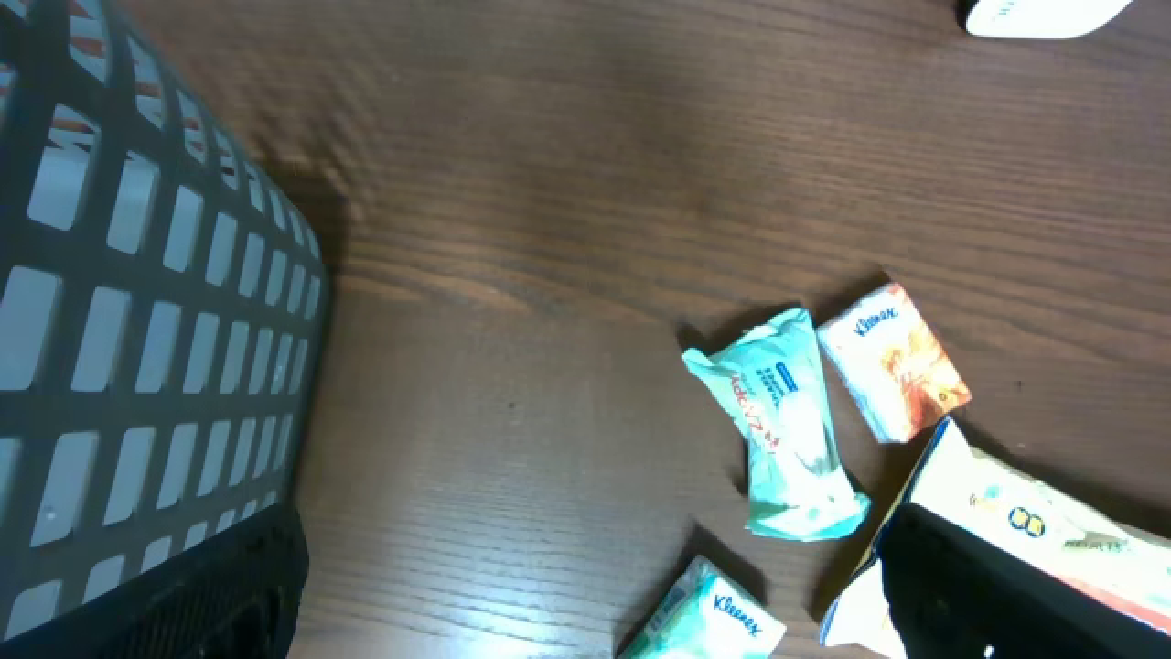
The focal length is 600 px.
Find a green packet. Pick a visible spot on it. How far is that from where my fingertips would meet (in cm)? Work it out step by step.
Where the fingertips would meet: at (584, 540), depth ~ 9.5 cm
Green packet: at (762, 376), depth ~ 30.7 cm
Forward = object depth - fingertip depth = 30.7 - 9.5 = 21.2 cm
Right of the fingertips ~ 9.0 cm
Down from the fingertips ~ -1.0 cm
Distance = sqrt(forward**2 + right**2 + down**2) = sqrt(21.2**2 + 9.0**2 + (-1.0)**2) = 23.1 cm
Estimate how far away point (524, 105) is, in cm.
35.9
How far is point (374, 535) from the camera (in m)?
0.33
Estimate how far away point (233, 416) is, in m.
0.22
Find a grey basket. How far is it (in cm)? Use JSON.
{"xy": [165, 286], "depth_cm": 16.9}
